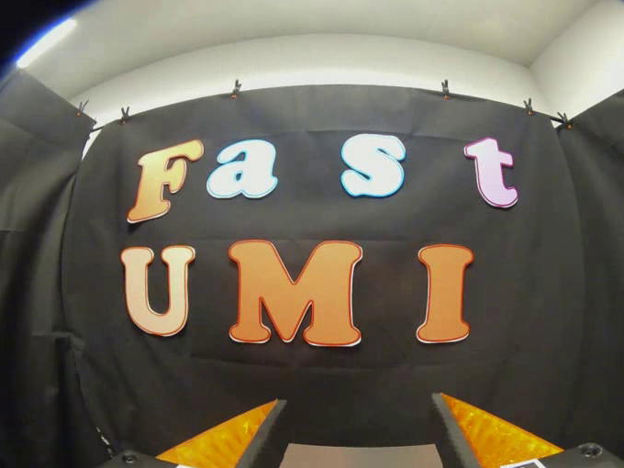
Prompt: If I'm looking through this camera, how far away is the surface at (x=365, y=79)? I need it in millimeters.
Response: I'd estimate 1073 mm.

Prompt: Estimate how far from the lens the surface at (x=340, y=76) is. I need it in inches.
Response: The surface at (x=340, y=76) sits about 42.7 in away.

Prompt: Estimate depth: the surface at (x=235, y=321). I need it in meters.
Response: 0.807 m or so.

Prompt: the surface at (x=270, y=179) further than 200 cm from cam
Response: no

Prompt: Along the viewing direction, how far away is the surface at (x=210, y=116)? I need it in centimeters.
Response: Around 100.9 cm.

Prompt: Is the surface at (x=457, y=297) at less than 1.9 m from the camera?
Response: yes

